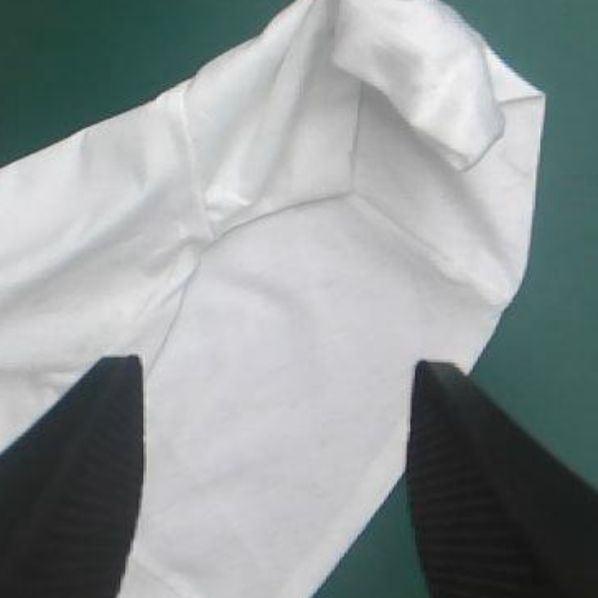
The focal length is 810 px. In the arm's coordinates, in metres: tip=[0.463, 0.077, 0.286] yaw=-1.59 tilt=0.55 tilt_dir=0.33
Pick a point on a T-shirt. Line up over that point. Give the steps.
T-shirt: at (295, 228)
Where the gripper would land: (369, 363)
Offset right in the image ≈ -0.029 m
Offset up in the image ≈ 0.052 m
Image right, in the arm's axes = (cos(yaw), sin(yaw)) = (cos(-1.59), sin(-1.59)) = (-0.019, -1.000)
Image up, in the arm's axes = (-sin(yaw), cos(yaw)) = (1.000, -0.019)
Move = offset right × image right + offset up × image up = -0.029 × (-0.019, -1.000) + 0.052 × (1.000, -0.019) = (0.053, 0.028) m
New position = tip + move = (0.463, 0.077) + (0.053, 0.028) = (0.516, 0.105) m
Distance to move = √(0.053² + 0.028²) = 0.060 m
Lined up before the move (within 0.02 m)? 0.060 ≥ 0.02, so no
